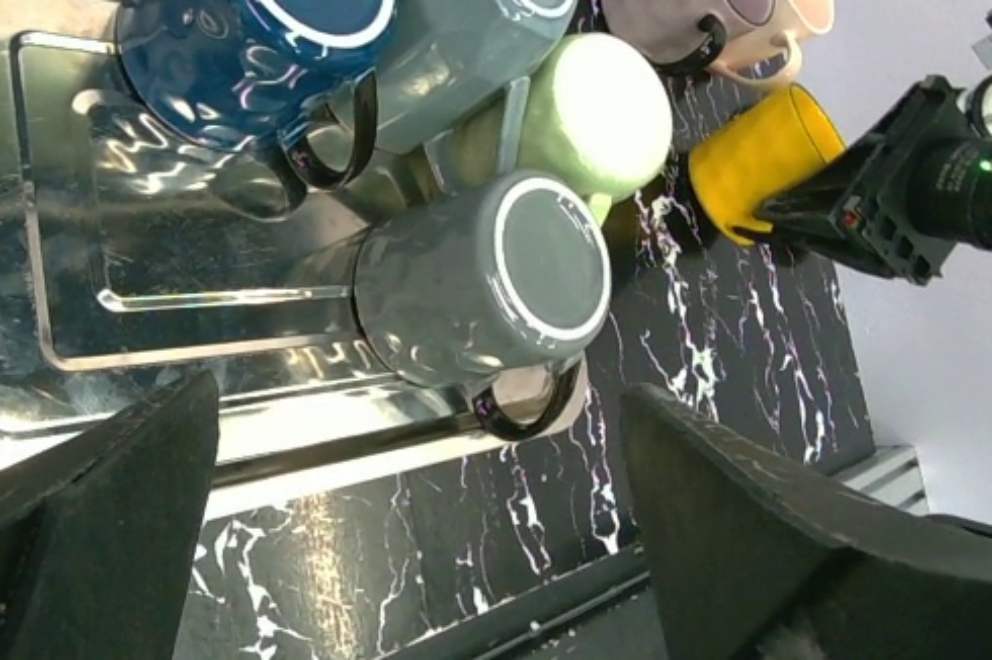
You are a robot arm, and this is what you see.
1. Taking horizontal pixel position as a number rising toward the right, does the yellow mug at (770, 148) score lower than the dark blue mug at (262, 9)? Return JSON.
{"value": "no"}
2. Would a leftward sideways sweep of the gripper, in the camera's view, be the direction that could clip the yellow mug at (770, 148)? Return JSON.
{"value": "no"}
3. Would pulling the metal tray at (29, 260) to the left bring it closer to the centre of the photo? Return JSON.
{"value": "no"}
